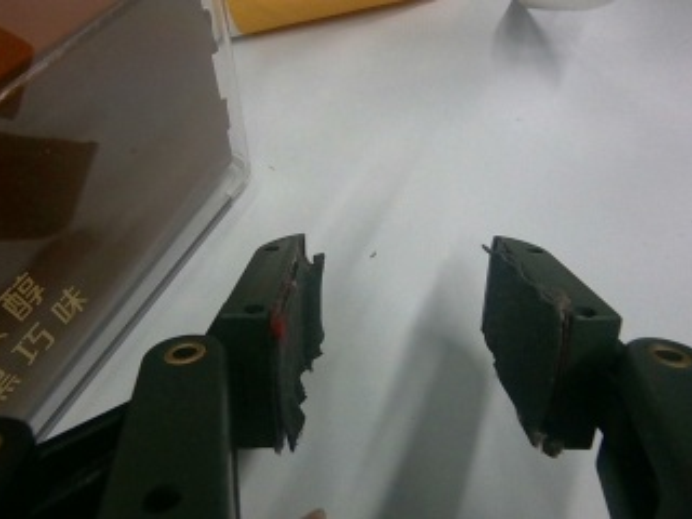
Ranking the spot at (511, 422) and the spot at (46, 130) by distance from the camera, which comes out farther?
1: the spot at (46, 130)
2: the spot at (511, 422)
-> 2: the spot at (511, 422)
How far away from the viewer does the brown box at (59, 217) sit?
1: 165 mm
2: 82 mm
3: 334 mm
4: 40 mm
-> 2: 82 mm
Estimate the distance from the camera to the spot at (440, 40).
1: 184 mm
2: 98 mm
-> 1: 184 mm
